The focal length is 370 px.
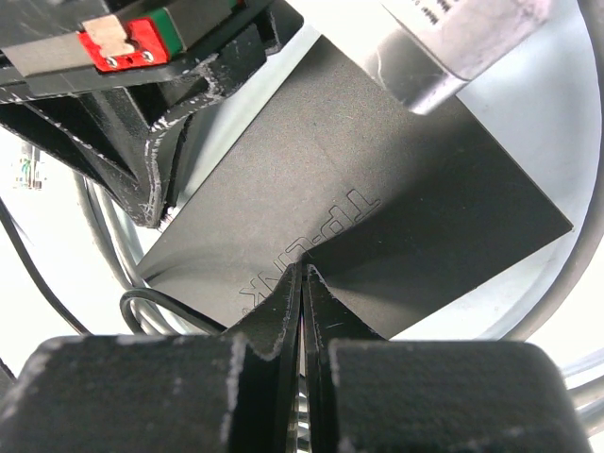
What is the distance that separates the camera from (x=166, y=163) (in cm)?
14.3

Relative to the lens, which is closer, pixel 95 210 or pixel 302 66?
pixel 302 66

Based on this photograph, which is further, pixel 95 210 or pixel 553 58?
pixel 95 210

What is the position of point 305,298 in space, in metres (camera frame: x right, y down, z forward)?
(0.000, 0.021, 0.109)

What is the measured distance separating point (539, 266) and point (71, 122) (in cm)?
17.6

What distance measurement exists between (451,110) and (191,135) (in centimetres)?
10.8

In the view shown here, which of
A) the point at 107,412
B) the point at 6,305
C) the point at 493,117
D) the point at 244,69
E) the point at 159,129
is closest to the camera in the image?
the point at 107,412

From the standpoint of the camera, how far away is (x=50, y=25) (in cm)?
7.0

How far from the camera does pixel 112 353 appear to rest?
3.4 cm

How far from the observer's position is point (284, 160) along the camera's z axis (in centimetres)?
13.9

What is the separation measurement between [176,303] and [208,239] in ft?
0.134

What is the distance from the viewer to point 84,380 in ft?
0.106

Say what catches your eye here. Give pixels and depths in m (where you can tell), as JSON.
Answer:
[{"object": "switch", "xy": [377, 180], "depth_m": 0.131}, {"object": "white-labelled connector", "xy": [453, 39], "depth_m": 0.056}, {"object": "loose clear plug", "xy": [28, 172]}]

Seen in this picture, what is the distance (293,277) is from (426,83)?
0.082m

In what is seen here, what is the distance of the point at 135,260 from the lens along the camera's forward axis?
205 mm

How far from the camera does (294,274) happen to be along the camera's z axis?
0.133 metres

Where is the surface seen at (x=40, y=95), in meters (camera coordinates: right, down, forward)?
(-0.073, -0.036, 0.099)

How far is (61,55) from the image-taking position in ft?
0.254
